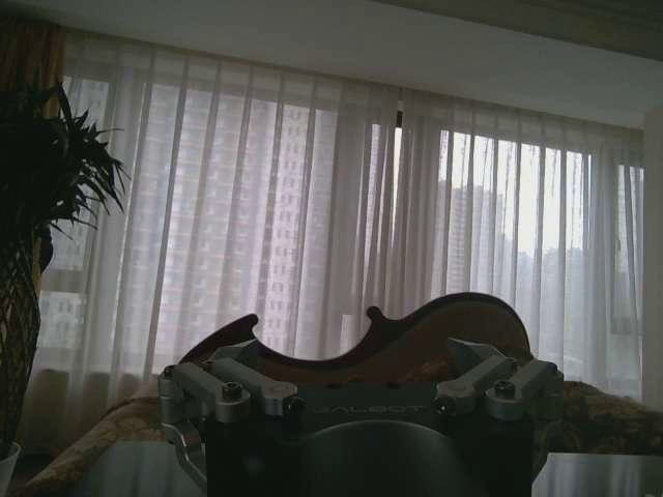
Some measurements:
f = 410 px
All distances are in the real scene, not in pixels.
distance from the spot at (127, 202) to the spot at (132, 229): 0.15 metres
the spot at (127, 202) observed depth: 2.30 metres
the spot at (118, 36) camera depth: 2.23 metres
the spot at (132, 229) camera depth: 2.29 metres
